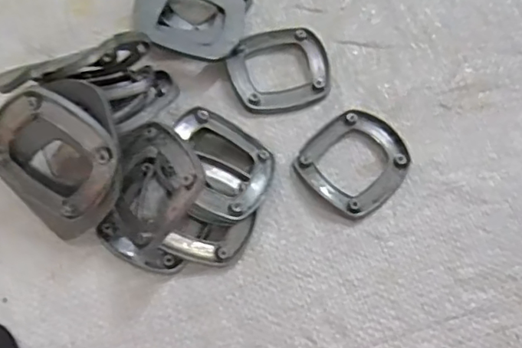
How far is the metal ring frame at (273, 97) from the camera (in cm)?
34.5
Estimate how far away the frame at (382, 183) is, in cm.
32.5
